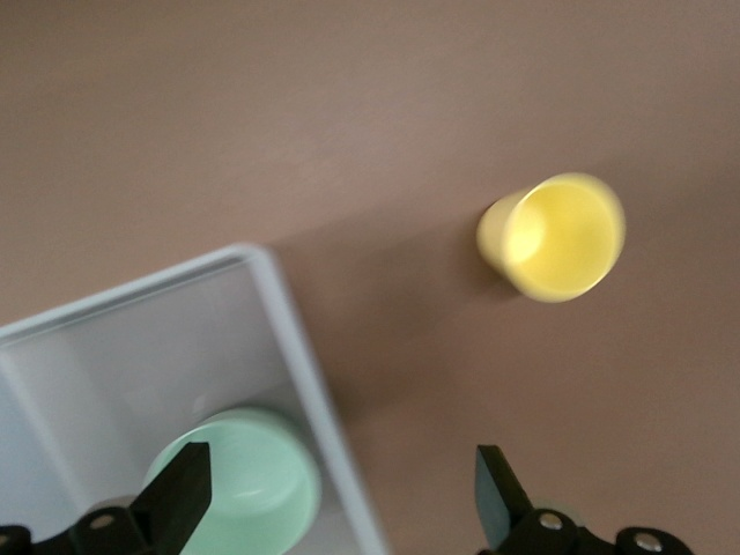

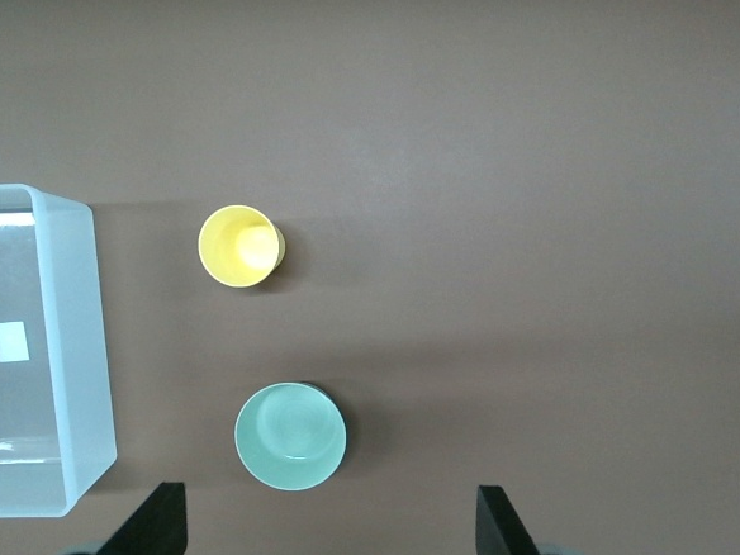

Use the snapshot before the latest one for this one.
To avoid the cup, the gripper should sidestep left.
